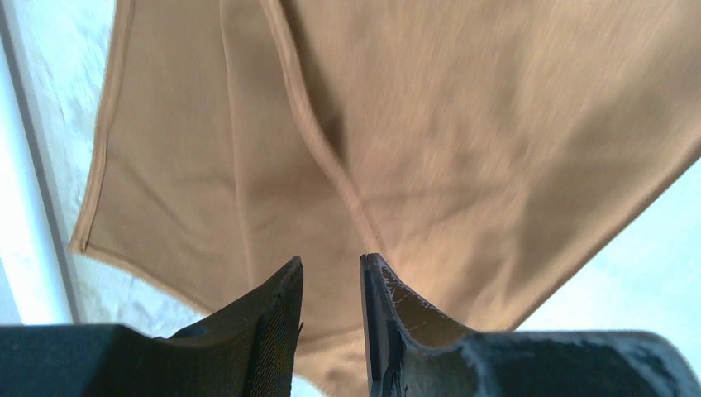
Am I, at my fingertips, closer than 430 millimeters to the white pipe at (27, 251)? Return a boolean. True
